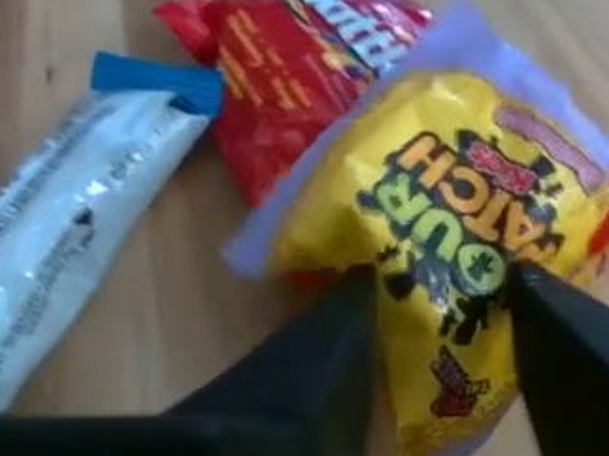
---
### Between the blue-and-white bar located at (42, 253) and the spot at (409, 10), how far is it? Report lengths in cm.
11.0 cm.

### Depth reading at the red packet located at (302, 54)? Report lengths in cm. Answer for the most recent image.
14.4 cm.

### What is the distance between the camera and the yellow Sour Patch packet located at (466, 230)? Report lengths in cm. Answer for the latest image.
9.8 cm.

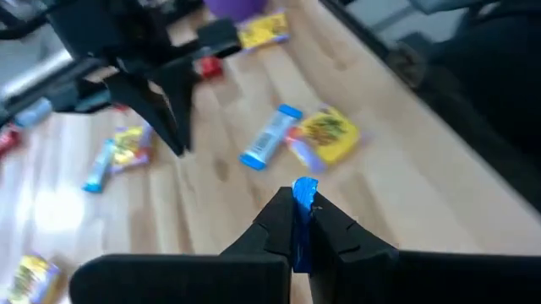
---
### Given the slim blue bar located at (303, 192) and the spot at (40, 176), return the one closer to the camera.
The slim blue bar located at (303, 192).

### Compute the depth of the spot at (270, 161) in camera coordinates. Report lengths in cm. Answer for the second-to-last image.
13.3 cm.

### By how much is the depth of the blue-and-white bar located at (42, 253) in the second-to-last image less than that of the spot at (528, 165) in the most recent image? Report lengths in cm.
13.4 cm.

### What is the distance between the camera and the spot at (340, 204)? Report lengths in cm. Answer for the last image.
29.0 cm.

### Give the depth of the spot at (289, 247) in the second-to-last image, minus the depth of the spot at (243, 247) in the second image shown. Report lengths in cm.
4.7 cm.

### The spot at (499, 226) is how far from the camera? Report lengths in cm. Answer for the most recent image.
23.5 cm.

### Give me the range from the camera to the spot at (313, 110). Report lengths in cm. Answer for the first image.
13.6 cm.

